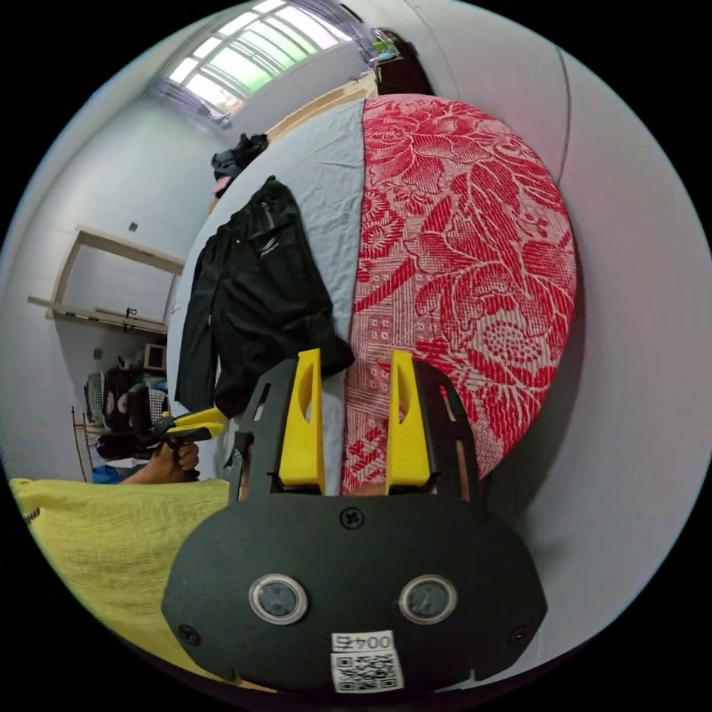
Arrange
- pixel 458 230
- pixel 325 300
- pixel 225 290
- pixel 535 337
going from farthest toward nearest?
pixel 225 290 → pixel 325 300 → pixel 458 230 → pixel 535 337

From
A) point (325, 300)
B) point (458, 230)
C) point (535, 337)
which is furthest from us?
point (325, 300)

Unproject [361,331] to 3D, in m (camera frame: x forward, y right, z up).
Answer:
(0.374, 0.015, 0.056)

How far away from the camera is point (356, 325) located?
381mm

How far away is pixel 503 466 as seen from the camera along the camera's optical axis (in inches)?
9.30

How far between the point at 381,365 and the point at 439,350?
3.89 inches

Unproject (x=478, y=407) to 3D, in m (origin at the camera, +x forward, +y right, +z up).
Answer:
(0.267, 0.183, -0.067)

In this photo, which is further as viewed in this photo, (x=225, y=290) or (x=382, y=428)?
(x=225, y=290)

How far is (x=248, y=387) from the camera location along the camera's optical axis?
49.9cm

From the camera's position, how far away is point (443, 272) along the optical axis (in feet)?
1.020

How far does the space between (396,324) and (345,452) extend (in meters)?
0.248

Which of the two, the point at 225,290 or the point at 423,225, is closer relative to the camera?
the point at 423,225

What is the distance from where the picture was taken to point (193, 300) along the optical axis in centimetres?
79.9

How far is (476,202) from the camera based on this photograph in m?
0.283

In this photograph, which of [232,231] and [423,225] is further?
[232,231]

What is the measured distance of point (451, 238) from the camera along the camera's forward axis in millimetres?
307

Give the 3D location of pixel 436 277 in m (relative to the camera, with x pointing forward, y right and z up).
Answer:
(0.317, 0.140, 0.142)

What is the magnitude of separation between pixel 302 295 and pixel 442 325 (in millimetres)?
299

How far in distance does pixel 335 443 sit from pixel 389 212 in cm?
48.2

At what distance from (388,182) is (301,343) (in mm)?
436

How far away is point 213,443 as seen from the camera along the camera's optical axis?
581mm

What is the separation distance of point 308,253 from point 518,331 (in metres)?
0.454

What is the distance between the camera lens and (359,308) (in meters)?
0.382
